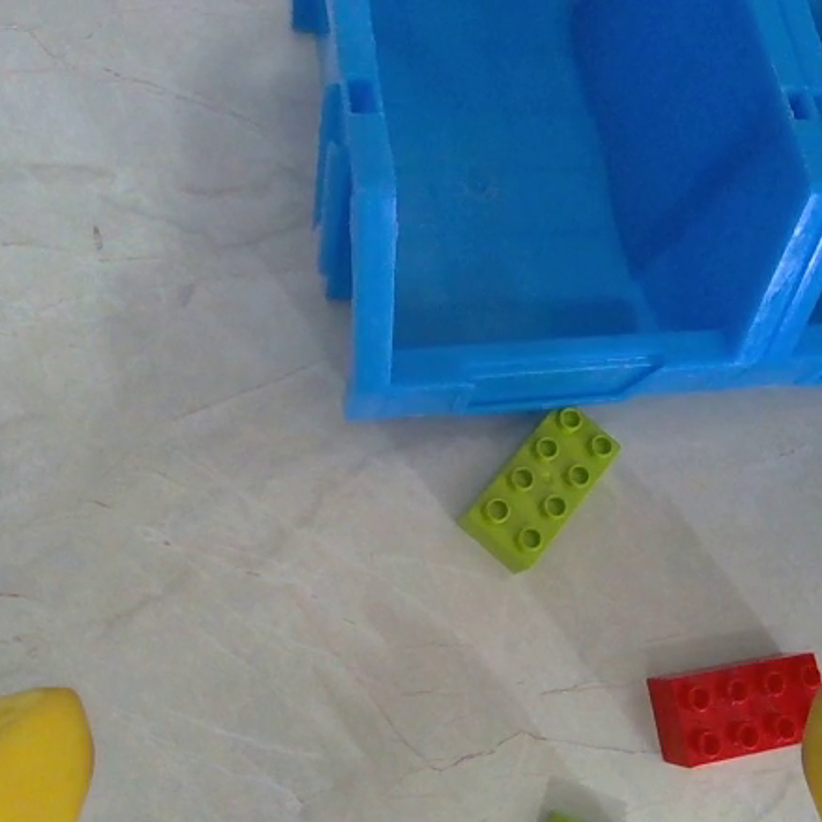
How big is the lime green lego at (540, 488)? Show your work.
Physical size ≈ 6.5 cm
Edges: (490, 549), (594, 425)
Apparent size = √((594 - 490)² + (549 - 425)²) = 162 px
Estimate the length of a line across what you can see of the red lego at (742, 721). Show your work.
Physical size ≈ 3.1 cm
Edges: (732, 666), (748, 754)
Apparent size = √((748 - 732)² + (754 - 666)²) = 89 px
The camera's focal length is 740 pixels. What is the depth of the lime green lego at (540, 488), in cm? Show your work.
Distance = focal length · physical size / apparent size = 740 · 6.5 / 162 = 29.7 cm
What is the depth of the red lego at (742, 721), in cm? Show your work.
Distance = focal length · physical size / apparent size = 740 · 3.1 / 89 = 25.8 cm
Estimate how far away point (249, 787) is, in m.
0.25
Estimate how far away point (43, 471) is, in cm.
26.2
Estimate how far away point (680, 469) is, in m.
0.32
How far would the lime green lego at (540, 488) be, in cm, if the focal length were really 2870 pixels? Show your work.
Distance = focal length · physical size / apparent size = 2870 · 6.5 / 162 = 115.2 cm
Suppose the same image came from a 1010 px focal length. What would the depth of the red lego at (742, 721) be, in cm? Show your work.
Distance = focal length · physical size / apparent size = 1010 · 3.1 / 89 = 35.2 cm
